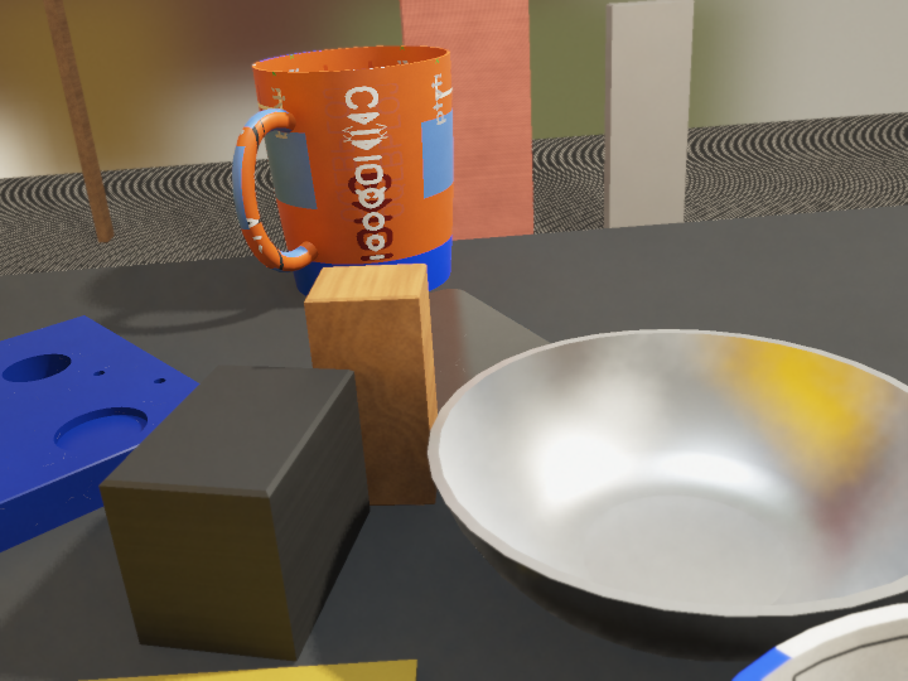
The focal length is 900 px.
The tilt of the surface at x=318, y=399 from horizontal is 0°.
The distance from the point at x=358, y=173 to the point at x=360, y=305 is 176 millimeters.
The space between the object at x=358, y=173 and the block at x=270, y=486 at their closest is 147 millimeters.
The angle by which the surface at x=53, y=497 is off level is 90°.
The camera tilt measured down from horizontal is 24°.
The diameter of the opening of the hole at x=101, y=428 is 32 millimeters.
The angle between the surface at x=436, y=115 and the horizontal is 88°.
